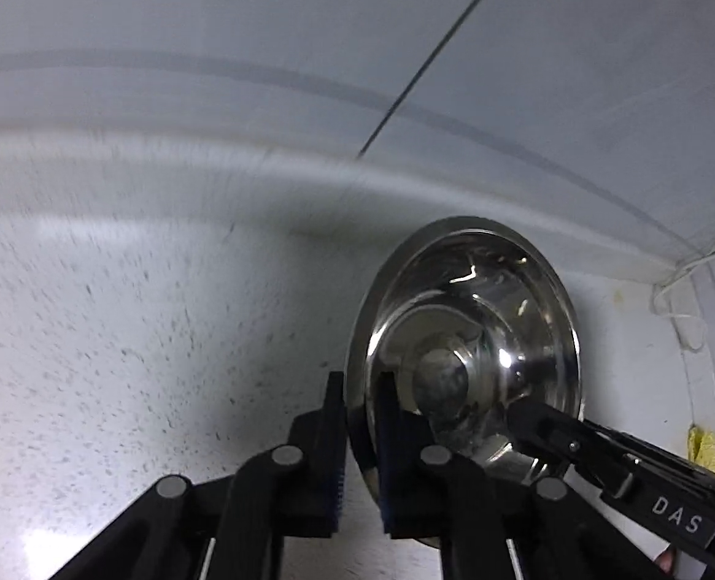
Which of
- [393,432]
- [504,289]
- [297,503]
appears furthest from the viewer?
[504,289]

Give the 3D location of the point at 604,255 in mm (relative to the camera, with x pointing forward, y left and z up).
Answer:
(264, -206, 28)

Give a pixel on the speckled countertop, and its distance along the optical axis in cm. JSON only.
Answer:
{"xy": [79, 360], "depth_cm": 11.8}

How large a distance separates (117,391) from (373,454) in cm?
10.1

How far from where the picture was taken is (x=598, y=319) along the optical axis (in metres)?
0.284

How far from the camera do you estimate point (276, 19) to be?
3.06 inches

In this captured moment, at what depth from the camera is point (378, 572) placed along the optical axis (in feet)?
0.445

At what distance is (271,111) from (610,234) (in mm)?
250

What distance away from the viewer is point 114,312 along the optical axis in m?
0.132

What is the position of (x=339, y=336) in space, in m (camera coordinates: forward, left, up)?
(0.174, 0.009, -0.022)

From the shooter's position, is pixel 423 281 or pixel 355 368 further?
pixel 423 281

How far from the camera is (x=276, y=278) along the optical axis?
0.170 m

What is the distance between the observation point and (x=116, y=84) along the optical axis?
0.274 feet

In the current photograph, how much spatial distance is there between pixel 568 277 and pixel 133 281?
0.305m

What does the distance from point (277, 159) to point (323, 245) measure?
0.207 feet

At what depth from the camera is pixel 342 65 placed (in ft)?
0.317

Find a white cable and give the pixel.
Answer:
(693, 263)

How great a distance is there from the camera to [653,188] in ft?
0.567

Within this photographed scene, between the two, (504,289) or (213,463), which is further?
(504,289)
